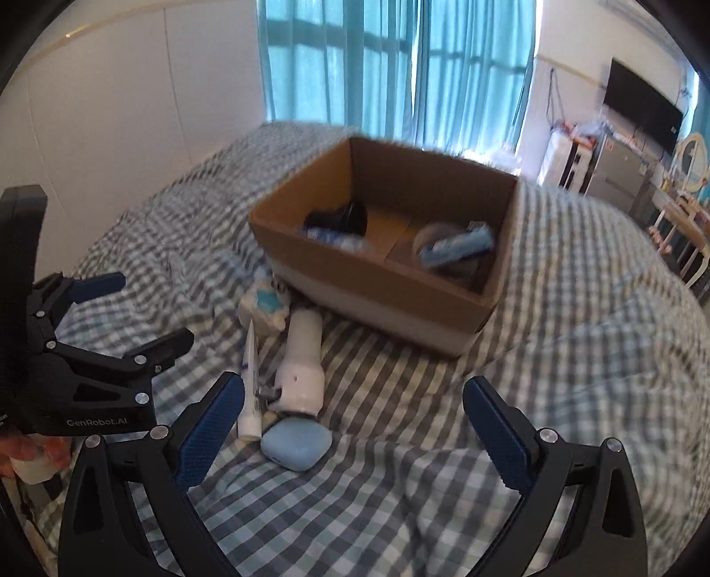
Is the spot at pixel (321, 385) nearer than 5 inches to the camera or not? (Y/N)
N
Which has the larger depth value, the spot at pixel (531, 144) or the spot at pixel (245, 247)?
spot at pixel (531, 144)
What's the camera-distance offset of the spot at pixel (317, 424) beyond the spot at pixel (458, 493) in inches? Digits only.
3.0
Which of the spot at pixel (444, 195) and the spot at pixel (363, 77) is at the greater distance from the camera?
spot at pixel (363, 77)
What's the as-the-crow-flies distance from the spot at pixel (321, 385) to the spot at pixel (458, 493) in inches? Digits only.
5.5
